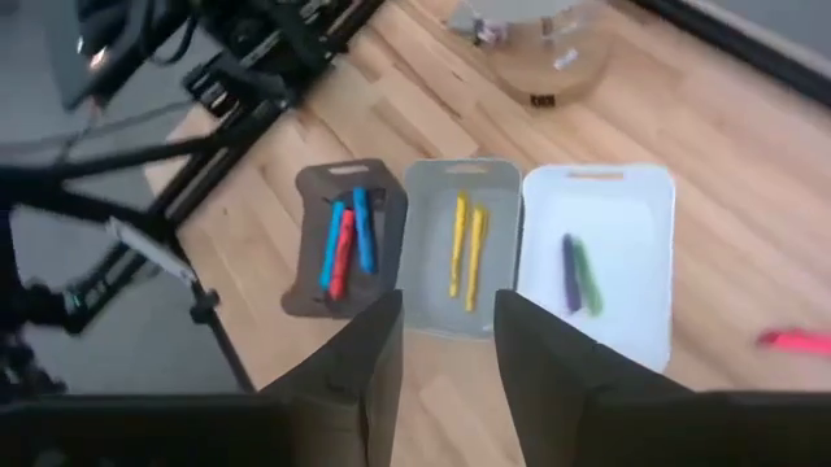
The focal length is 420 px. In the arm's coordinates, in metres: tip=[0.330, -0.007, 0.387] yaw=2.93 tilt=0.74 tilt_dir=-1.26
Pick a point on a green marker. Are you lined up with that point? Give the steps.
Green marker: pixel (590, 284)
Going straight down, the gripper lands at: (570, 340)
Offset right in the image ≈ 0.026 m
Offset up in the image ≈ 0.059 m
Image right, in the arm's axes = (cos(yaw), sin(yaw)) = (cos(2.93), sin(2.93)) = (-0.978, 0.210)
Image up, in the arm's axes = (-sin(yaw), cos(yaw)) = (-0.210, -0.978)
Move = offset right × image right + offset up × image up = 0.026 × (-0.978, 0.210) + 0.059 × (-0.210, -0.978) = (-0.038, -0.052) m
Goal = tip + move = (0.330, -0.007) + (-0.038, -0.052) = (0.292, -0.059) m
Length of the move = √((-0.038)² + (-0.052)²) = 0.064 m
Lined up (within 0.02 m)? 0.064 ≥ 0.02, so no
